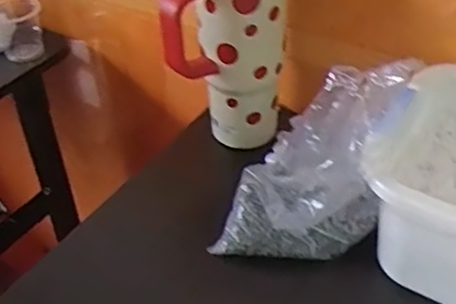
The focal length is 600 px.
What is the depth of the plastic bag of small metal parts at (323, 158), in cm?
50.9
